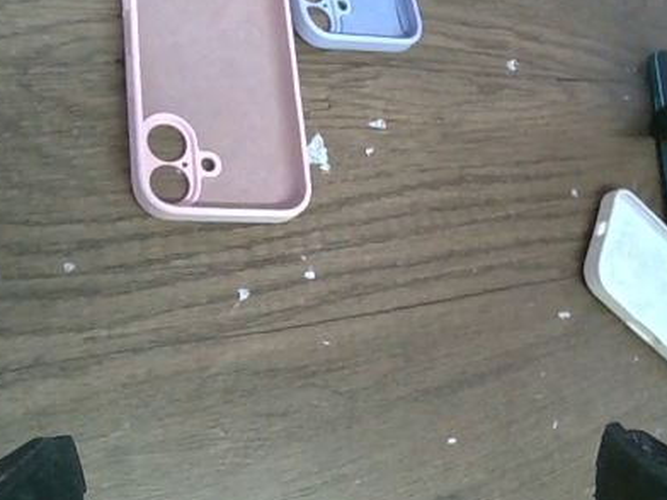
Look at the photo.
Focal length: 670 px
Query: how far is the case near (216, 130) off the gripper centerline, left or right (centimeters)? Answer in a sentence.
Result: For the fingers to line up with the case near (216, 130), the hand should shift 5.1 cm to the left.
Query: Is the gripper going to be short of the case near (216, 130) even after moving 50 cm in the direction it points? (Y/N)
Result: N
